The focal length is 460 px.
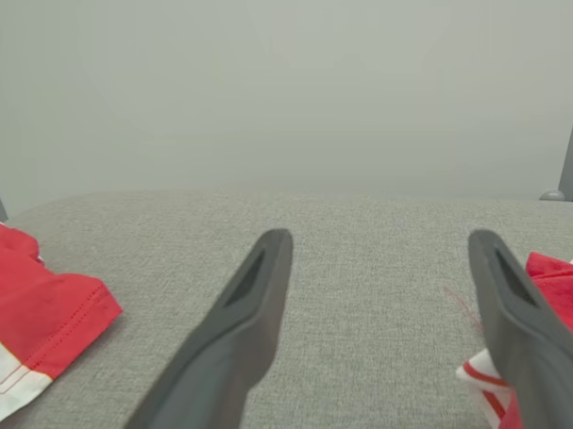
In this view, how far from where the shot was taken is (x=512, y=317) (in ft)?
0.24

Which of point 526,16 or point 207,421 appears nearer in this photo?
point 207,421

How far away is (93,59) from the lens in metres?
0.74

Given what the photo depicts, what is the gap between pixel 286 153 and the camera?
2.399 ft

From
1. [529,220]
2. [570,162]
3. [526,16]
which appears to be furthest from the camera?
[570,162]

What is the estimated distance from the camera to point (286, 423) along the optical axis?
214 mm

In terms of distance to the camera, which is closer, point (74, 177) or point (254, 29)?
point (254, 29)

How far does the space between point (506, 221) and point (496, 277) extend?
309 millimetres

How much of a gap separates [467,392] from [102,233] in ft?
1.01

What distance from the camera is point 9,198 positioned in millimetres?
908

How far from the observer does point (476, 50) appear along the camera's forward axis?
583 mm

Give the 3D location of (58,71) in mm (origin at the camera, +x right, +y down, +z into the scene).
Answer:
(-328, -212, 759)

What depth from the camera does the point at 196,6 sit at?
65.8 cm

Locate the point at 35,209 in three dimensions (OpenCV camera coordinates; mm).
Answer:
(-232, -4, 492)

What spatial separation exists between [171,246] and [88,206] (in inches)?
5.62

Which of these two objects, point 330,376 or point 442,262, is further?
point 442,262

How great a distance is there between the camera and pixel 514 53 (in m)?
0.57

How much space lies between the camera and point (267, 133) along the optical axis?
0.72 meters

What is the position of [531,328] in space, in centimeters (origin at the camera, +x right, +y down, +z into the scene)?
(4.0, 1.9, 7.0)

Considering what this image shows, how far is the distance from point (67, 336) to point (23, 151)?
676mm

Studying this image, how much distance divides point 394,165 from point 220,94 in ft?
0.91

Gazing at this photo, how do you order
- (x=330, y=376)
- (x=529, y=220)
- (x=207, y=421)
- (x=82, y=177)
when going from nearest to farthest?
1. (x=207, y=421)
2. (x=330, y=376)
3. (x=529, y=220)
4. (x=82, y=177)

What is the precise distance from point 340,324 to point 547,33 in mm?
521
